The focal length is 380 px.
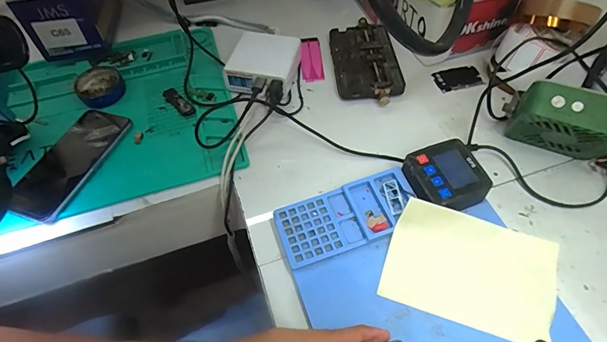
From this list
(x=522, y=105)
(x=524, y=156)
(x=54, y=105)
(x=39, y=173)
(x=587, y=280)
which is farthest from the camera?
(x=39, y=173)

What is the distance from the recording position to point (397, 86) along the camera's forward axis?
1.632ft

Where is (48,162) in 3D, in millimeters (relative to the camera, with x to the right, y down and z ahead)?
(-601, -20, 890)

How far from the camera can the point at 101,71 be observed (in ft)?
1.802

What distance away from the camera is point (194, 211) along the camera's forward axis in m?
0.466

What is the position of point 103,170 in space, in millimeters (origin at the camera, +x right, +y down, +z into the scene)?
(-248, 0, 467)

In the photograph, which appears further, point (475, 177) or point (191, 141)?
point (191, 141)

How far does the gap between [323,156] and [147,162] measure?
218 mm

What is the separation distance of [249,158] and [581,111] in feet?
1.152

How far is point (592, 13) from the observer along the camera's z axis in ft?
1.466

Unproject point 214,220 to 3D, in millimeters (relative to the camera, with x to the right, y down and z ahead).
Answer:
(-116, 64, 494)

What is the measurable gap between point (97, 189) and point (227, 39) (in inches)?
12.06

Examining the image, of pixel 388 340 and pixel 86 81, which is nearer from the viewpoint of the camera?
pixel 388 340

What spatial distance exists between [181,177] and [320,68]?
249mm

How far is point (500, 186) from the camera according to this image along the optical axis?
16.67 inches

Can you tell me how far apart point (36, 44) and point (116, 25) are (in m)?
0.116

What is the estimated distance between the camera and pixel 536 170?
1.425 ft

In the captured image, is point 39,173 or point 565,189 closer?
point 565,189

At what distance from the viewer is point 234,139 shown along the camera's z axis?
0.462m

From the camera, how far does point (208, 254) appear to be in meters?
1.136

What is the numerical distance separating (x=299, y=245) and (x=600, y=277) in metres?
0.291

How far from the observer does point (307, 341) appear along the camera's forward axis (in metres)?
0.302

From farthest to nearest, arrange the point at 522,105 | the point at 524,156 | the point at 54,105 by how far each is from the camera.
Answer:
the point at 54,105
the point at 524,156
the point at 522,105
